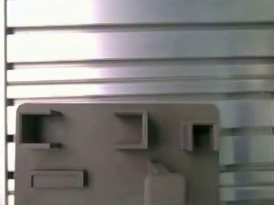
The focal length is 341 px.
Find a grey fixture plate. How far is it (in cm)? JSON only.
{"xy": [86, 153], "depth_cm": 36.2}
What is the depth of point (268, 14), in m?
0.38
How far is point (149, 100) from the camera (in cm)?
37.5
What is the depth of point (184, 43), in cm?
37.8
